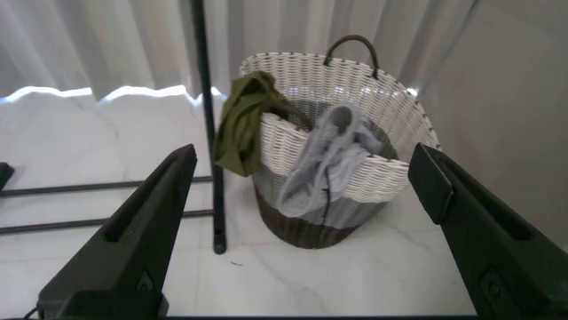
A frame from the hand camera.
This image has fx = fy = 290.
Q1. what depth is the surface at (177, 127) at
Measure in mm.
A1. 1204 millimeters

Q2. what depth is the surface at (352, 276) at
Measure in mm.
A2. 836 millimeters

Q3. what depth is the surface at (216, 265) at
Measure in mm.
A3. 820 millimeters

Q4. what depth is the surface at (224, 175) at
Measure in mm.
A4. 1051 millimeters

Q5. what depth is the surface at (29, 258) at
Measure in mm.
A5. 777 millimeters

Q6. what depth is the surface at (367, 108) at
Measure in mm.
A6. 796 millimeters

